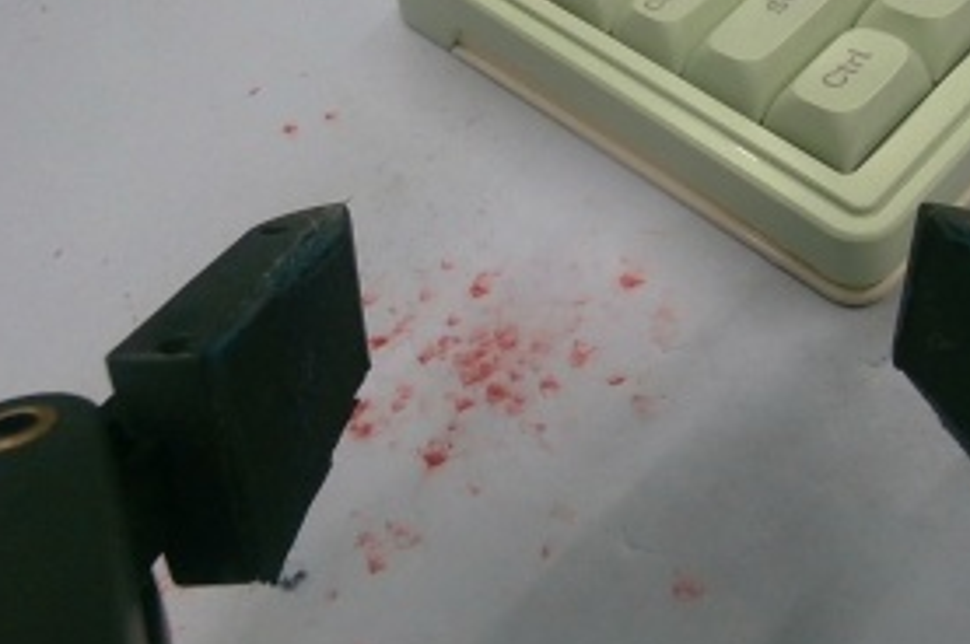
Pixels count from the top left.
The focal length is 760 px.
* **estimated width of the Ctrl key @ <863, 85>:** 1 inch
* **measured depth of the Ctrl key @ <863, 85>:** 5 inches
